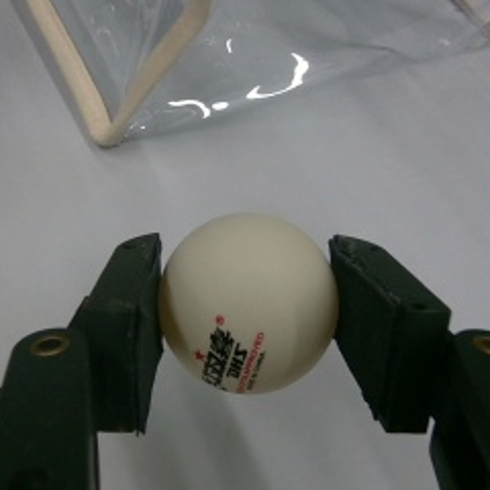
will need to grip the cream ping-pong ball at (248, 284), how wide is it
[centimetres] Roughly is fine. 3 centimetres
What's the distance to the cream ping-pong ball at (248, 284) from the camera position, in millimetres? 70 millimetres
